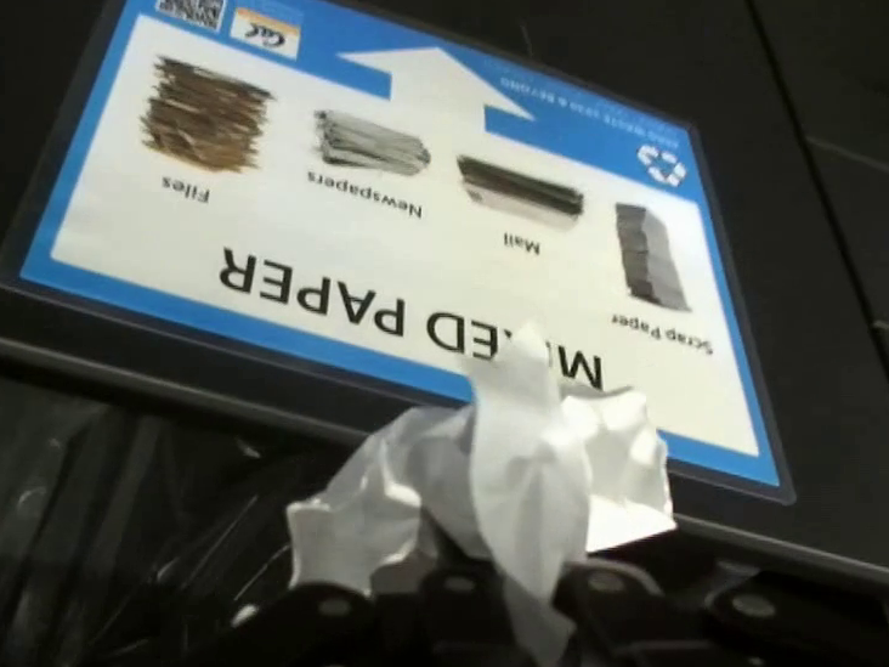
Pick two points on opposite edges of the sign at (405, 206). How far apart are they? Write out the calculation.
Physical size: about 27.9 cm
Edges: (78, 117), (732, 295)
Size in the image = sqrt((732 - 78)^2 + (295 - 117)^2) = 678 px
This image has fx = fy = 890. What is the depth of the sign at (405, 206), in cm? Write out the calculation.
Depth = focal length * physical size / size in the image = 890 * 27.9 / 678 = 36.6 cm
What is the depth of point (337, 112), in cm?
36.9
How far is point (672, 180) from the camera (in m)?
0.42
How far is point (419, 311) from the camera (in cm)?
32.1
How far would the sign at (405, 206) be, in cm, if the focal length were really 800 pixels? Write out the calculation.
Depth = focal length * physical size / size in the image = 800 * 27.9 / 678 = 32.9 cm
